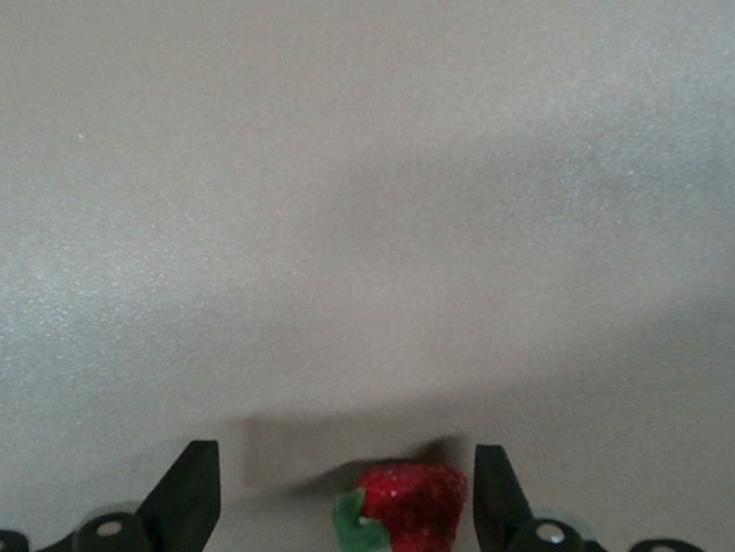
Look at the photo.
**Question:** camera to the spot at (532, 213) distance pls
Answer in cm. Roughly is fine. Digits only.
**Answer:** 16

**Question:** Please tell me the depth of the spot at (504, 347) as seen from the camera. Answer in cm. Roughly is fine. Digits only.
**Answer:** 16

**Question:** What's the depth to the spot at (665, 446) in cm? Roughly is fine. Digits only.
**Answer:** 16

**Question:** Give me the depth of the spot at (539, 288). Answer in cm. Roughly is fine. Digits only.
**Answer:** 16

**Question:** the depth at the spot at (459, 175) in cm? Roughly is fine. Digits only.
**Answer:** 16

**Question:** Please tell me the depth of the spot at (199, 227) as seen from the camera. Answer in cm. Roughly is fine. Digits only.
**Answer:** 16

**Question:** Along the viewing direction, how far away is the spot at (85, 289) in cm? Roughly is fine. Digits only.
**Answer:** 16

